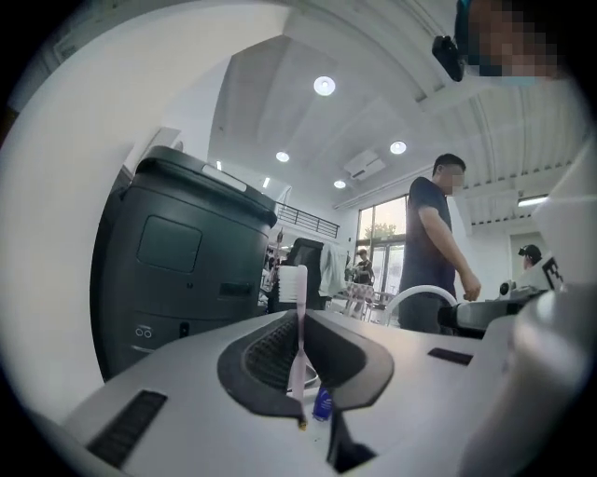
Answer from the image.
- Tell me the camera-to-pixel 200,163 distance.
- 0.9 feet
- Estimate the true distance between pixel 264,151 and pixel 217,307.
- 20.3 feet
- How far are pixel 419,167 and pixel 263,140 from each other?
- 19.3 feet
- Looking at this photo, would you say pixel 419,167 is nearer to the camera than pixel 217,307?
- no
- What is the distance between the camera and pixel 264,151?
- 16.6 feet
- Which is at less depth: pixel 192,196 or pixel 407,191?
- pixel 192,196
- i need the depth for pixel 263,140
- 15.1 feet
